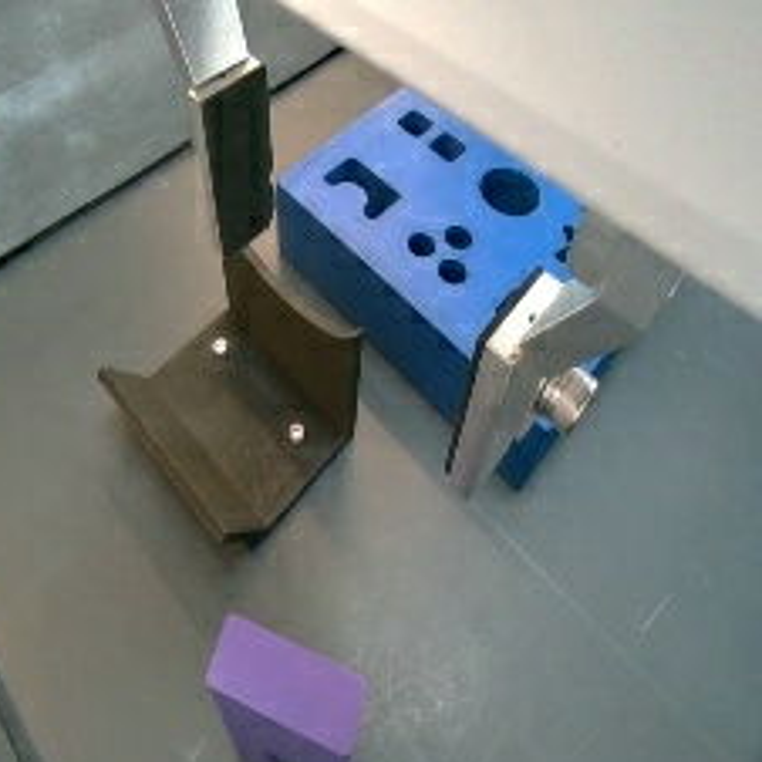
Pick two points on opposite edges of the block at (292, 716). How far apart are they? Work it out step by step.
True span ≈ 5.2 cm
Edge pixels: (207, 675), (353, 745)
Span in the image = sqrt((353 - 207)^2 + (745 - 675)^2) = 162 px
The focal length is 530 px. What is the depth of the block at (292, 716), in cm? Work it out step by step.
Depth = focal length * true span / span in the image = 530 * 5.2 / 162 = 17.0 cm
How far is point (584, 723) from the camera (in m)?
0.268
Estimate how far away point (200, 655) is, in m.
0.281
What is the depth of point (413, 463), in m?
0.335
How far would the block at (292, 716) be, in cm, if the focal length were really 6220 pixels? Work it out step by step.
Depth = focal length * true span / span in the image = 6220 * 5.2 / 162 = 199.7 cm
